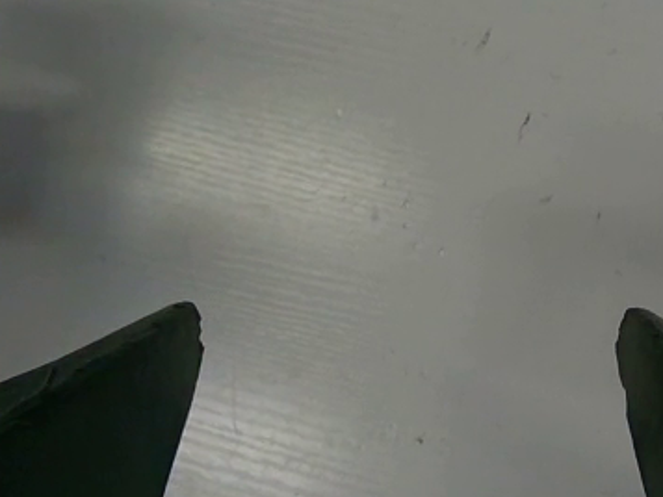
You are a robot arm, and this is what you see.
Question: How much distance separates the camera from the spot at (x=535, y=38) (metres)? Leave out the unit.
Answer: 0.264

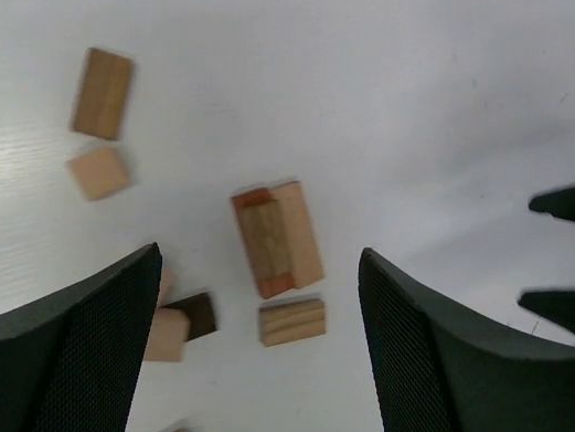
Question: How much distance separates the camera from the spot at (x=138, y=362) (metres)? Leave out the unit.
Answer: 0.128

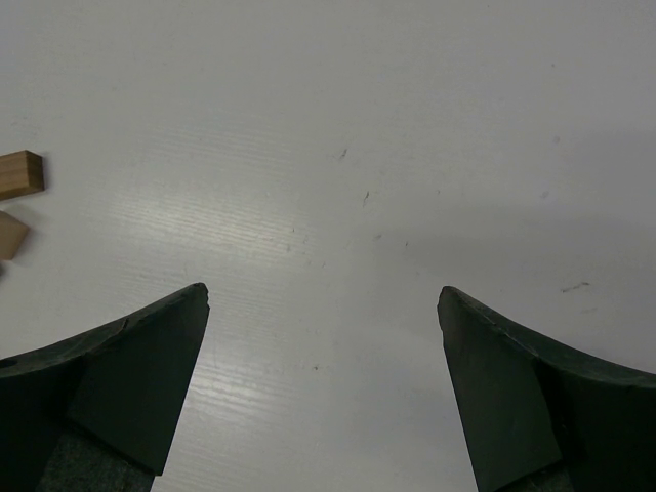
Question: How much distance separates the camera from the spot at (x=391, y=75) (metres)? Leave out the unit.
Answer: 0.294

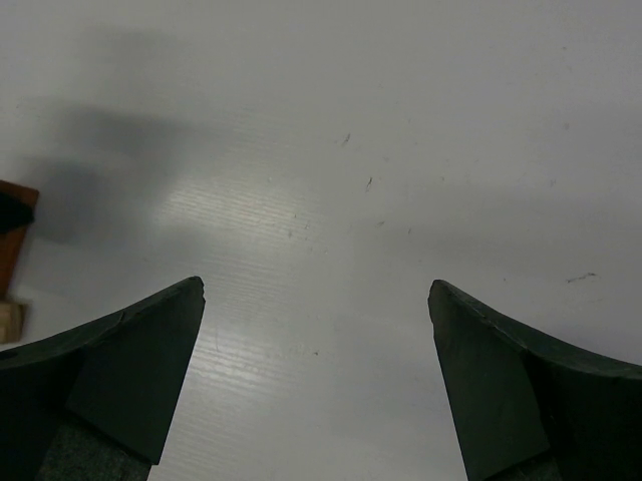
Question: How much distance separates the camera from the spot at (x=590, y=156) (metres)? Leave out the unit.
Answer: 0.258

